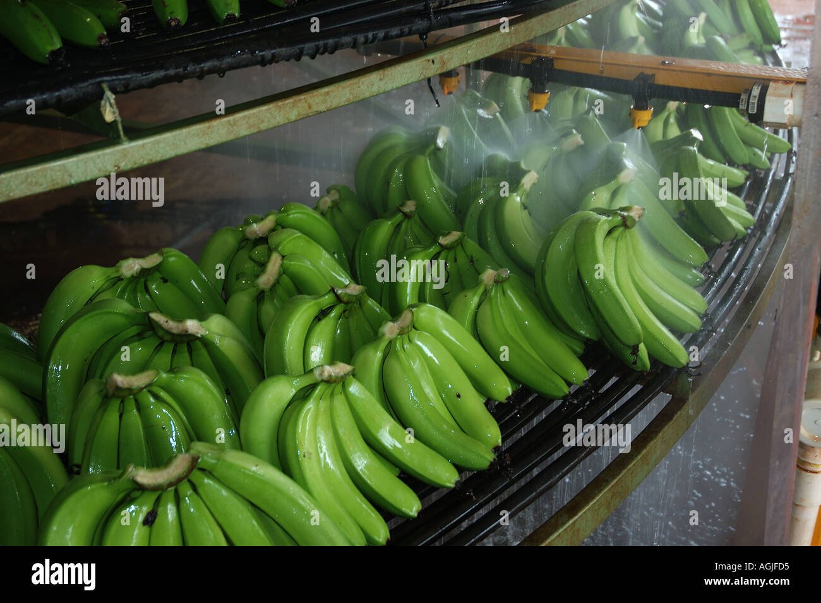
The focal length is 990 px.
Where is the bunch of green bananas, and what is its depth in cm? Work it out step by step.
Pixel: (189, 506)
Edges: (48, 509), (322, 506)
Apparent size = √((322 − 48)² + (509 − 506)²) = 274 px
Actual size ≈ 26.4 cm
Distance from the camera = focal length × actual size ÷ apparent size = 990 × 26.4 ÷ 274 = 95.4 cm
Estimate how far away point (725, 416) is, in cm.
225.9
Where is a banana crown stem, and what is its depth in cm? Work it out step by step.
Pixel: (164, 472)
Edges: (133, 480), (199, 461)
Apparent size = √((199 − 133)² + (480 − 461)²) = 69 px
Actual size ≈ 6.5 cm
Distance from the camera = focal length × actual size ÷ apparent size = 990 × 6.5 ÷ 69 = 93.3 cm
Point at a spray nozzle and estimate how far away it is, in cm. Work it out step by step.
Pixel: (641, 100)
Edges: (637, 129), (645, 73)
Apparent size = √((645 − 637)² + (129 − 73)²) = 57 px
Actual size ≈ 9.7 cm
Distance from the camera = focal length × actual size ÷ apparent size = 990 × 9.7 ÷ 57 = 168.5 cm
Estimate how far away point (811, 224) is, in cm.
123.2
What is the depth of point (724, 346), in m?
1.48
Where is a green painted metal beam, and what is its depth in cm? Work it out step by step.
Pixel: (667, 420)
Edges: (546, 545), (790, 208)
Apparent size = √((790 − 546)² + (545 − 208)²) = 416 px
Actual size ≈ 55.8 cm
Distance from the camera = focal length × actual size ÷ apparent size = 990 × 55.8 ÷ 416 = 132.8 cm
